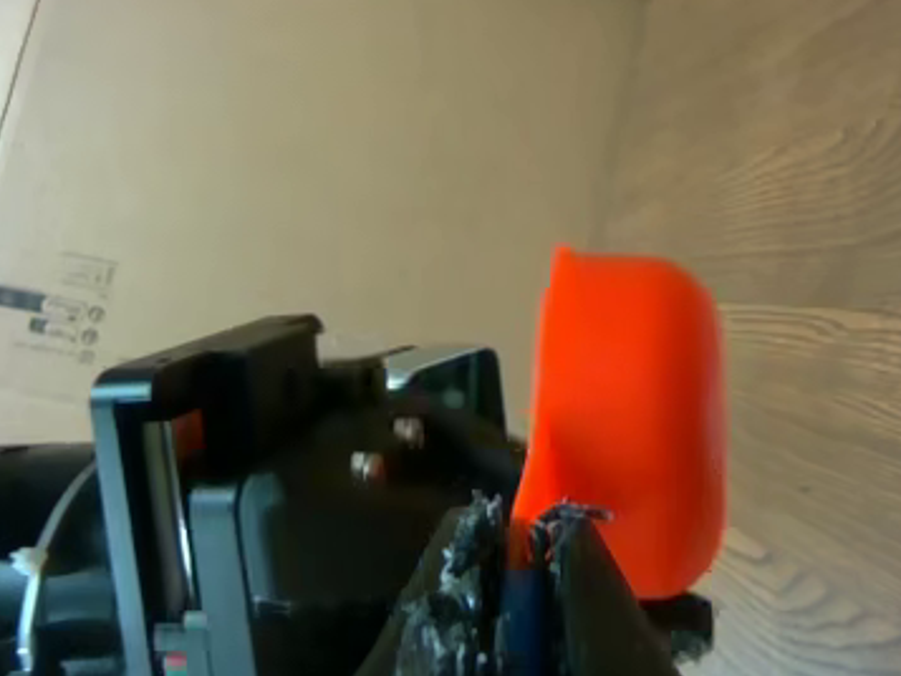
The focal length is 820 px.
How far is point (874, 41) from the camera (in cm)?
53.4
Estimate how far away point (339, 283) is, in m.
0.902
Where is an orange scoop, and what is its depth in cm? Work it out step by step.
Location: (627, 432)
Edge pixels: (532, 410), (722, 438)
Apparent span = √((722 - 532)² + (438 - 410)²) = 192 px
True span ≈ 2.9 cm
Distance = focal length × true span / apparent span = 820 × 2.9 / 192 = 12.4 cm
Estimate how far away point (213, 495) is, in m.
0.138
